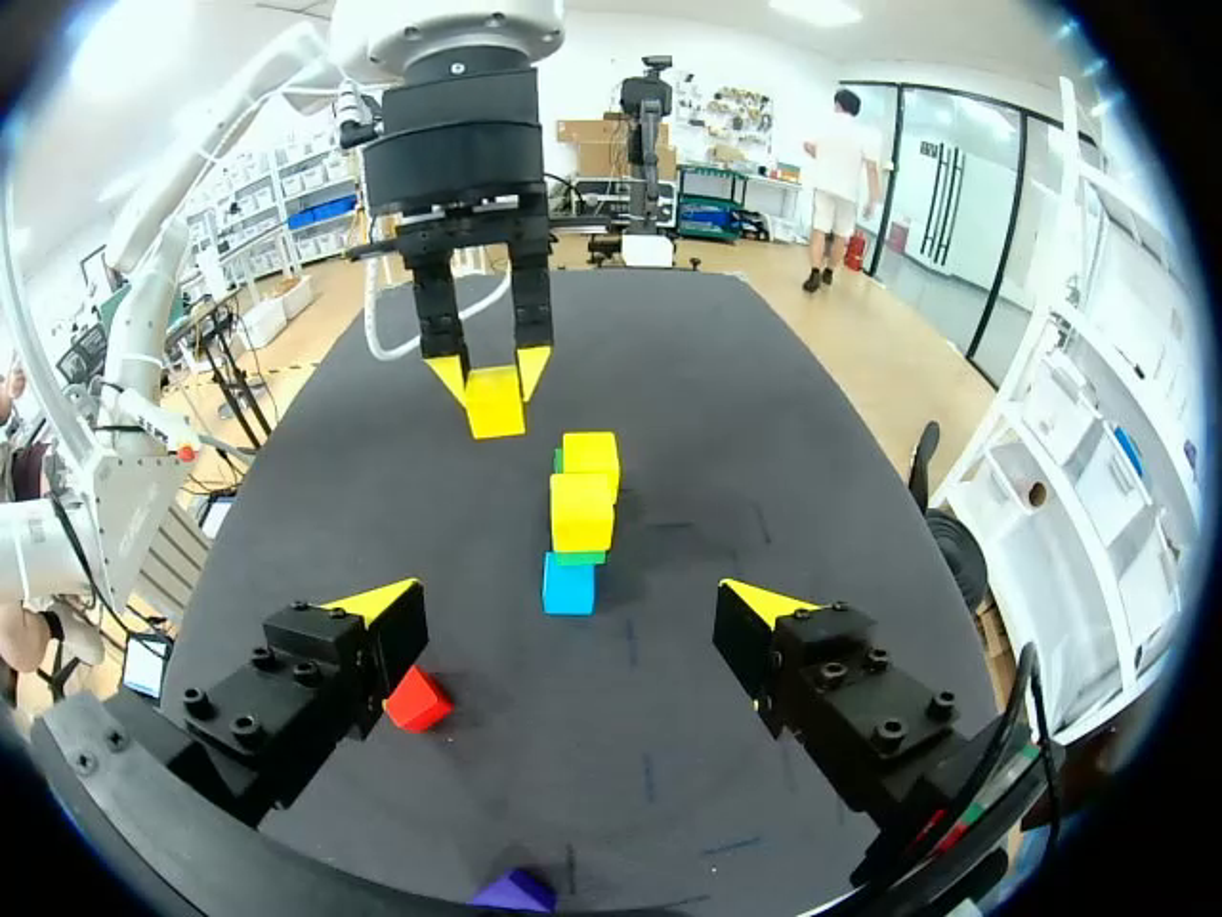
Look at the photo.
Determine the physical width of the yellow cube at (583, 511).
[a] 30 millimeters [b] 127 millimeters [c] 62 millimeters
a
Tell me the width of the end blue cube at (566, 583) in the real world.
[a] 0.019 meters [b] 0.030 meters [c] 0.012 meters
b
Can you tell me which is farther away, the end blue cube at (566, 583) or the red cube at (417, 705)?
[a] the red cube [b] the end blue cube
b
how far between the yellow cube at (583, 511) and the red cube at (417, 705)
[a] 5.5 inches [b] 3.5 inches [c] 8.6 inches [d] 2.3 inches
a
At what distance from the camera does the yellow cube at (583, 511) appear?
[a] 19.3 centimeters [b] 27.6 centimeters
a
